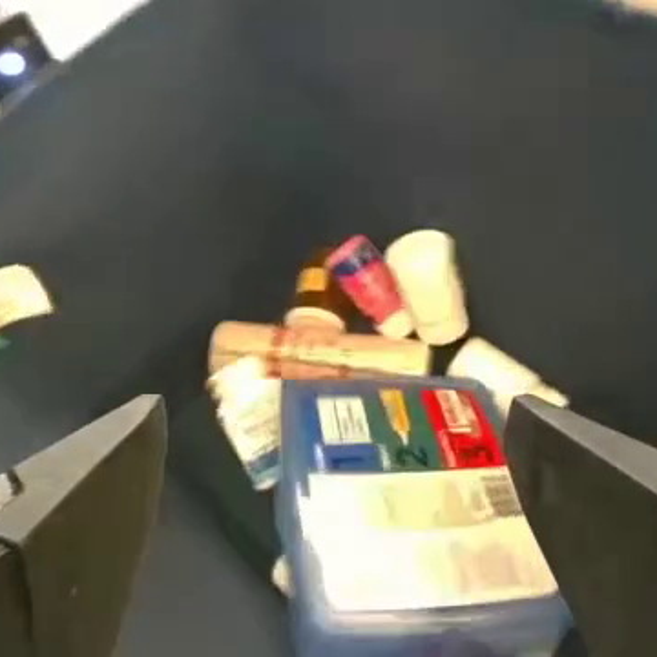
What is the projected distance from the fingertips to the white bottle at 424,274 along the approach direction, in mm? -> 256 mm along the approach axis.
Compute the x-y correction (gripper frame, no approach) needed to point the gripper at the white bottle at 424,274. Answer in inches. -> Move 2.7 in to the right and 1.6 in down.
